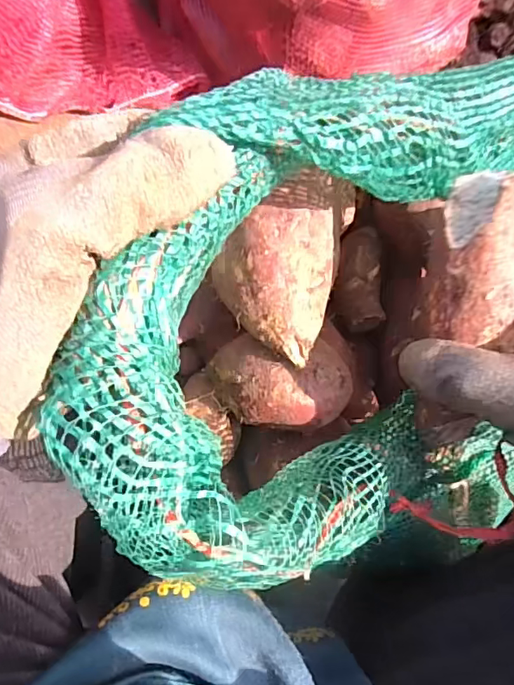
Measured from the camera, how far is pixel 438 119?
0.736 ft

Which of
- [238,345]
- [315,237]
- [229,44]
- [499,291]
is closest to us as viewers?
[499,291]

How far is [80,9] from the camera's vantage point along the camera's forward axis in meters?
0.705

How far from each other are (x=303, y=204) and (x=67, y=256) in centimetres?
15.5

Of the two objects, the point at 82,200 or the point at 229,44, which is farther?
the point at 229,44

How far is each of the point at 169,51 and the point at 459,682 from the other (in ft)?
2.457

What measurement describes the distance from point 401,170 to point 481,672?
254 mm

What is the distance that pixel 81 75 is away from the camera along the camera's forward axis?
72.3 centimetres

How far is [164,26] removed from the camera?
745mm

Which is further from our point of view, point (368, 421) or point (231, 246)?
point (368, 421)

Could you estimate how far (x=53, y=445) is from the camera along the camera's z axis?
5.73 inches

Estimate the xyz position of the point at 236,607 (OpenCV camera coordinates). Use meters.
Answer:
(-0.014, 0.168, 0.285)

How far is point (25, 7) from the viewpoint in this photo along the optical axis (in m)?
0.624

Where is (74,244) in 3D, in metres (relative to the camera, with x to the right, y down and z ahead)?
(-0.050, -0.024, 0.142)

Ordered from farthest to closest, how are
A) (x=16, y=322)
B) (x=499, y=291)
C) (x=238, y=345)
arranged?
(x=238, y=345) > (x=499, y=291) > (x=16, y=322)

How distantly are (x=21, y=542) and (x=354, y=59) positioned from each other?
22.69 inches

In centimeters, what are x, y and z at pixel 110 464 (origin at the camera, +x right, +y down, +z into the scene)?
(-4.5, 3.9, 14.6)

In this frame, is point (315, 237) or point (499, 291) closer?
point (499, 291)

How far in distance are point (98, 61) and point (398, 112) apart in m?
0.624

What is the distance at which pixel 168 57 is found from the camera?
2.298 feet

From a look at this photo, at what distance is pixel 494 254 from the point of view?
8.76 inches

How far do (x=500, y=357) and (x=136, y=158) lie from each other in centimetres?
16.1

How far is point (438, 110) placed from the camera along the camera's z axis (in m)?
0.225
